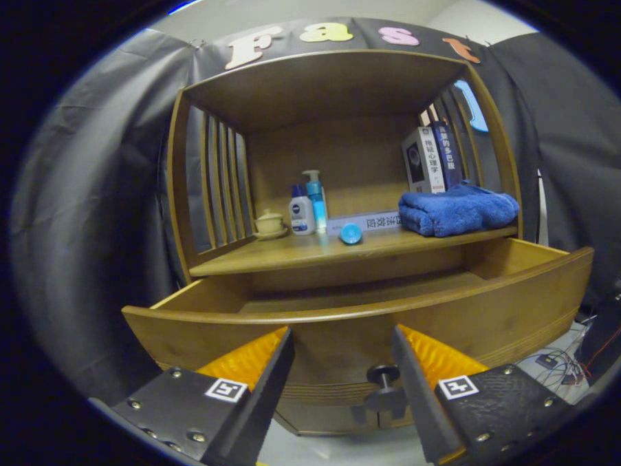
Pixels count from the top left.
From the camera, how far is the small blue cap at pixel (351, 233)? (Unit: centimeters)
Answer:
31.2
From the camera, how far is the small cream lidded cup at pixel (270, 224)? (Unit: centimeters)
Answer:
54.9
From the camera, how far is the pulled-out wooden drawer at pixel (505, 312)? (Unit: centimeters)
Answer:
12.2
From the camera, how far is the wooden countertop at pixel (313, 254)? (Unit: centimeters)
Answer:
30.2
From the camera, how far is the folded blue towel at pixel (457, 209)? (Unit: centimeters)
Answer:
25.0
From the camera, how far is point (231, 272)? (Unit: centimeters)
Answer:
30.6
